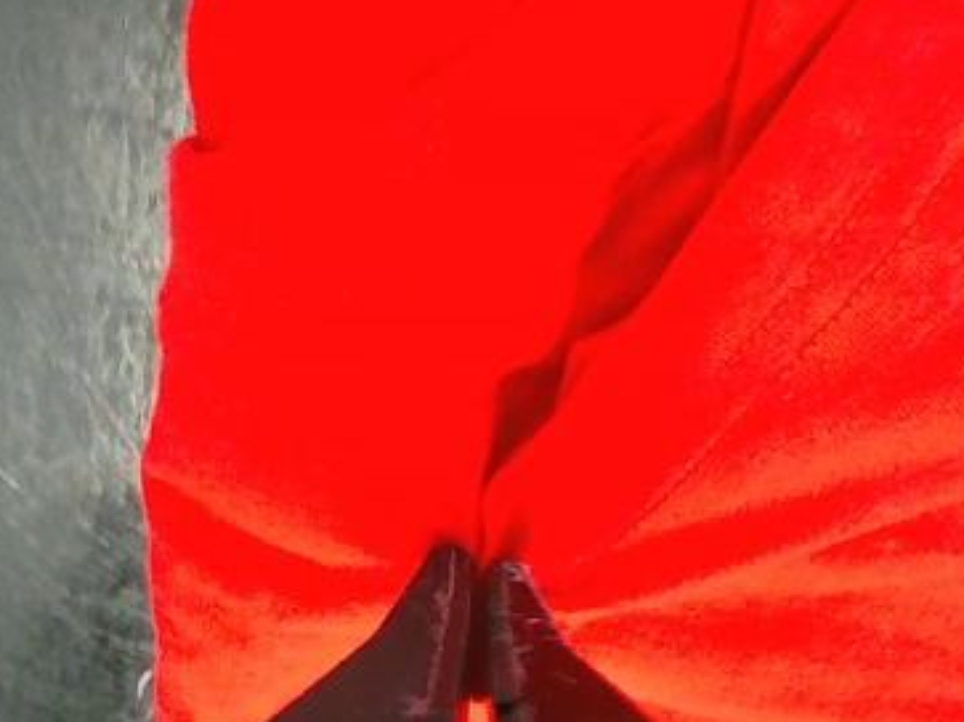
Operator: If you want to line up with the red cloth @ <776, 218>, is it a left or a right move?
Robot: right
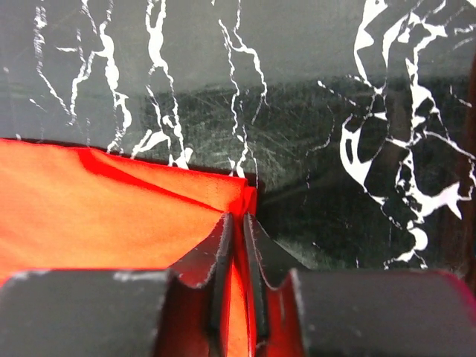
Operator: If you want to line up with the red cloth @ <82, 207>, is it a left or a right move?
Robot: left
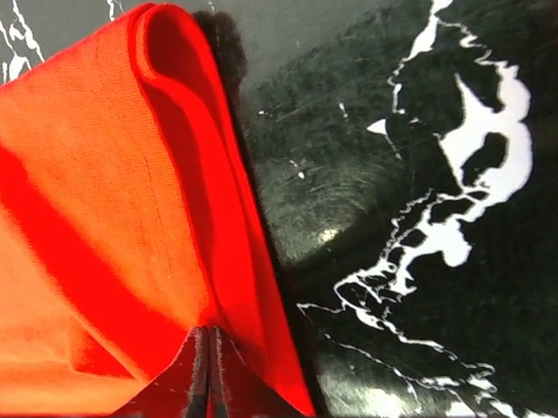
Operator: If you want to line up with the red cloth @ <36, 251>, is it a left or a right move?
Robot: left
